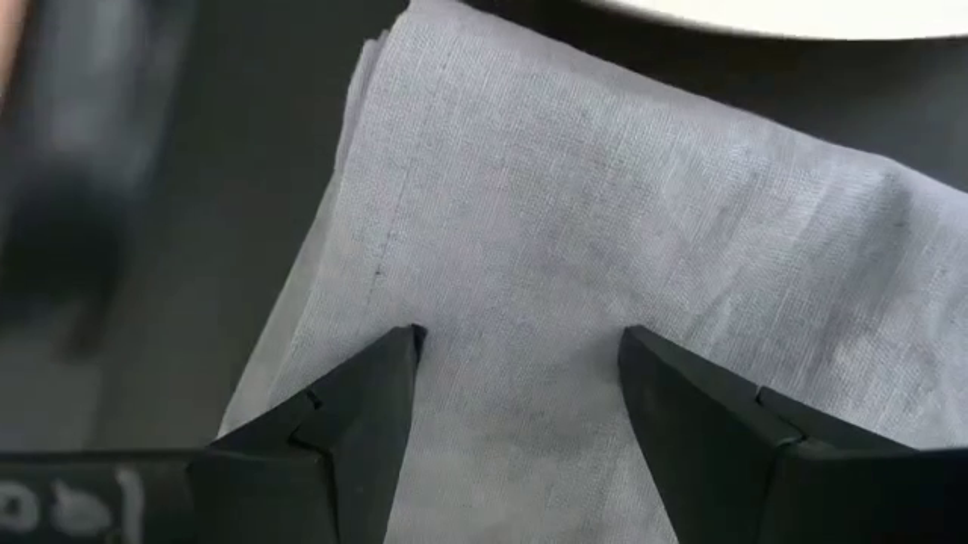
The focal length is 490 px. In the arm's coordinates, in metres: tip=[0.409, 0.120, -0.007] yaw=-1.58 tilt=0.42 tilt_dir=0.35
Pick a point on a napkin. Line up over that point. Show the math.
Napkin: pixel (605, 227)
Going straight down, the gripper lands at: (528, 354)
Error right in the image ≈ 0.018 m
Error up in the image ≈ 0.028 m
Image right, in the arm's axes = (cos(yaw), sin(yaw)) = (cos(-1.58), sin(-1.58)) = (-0.009, -1.000)
Image up, in the arm's axes = (-sin(yaw), cos(yaw)) = (1.000, -0.009)
Move = error right × image right + error up × image up = 0.018 × (-0.009, -1.000) + 0.028 × (1.000, -0.009) = (0.028, -0.018) m
New position = tip + move = (0.409, 0.120) + (0.028, -0.018) = (0.437, 0.102) m
Length of the move = √(0.028² + (-0.018)²) = 0.033 m
Lined up to begin with (within 0.02 m)? 0.033 ≥ 0.02, so no
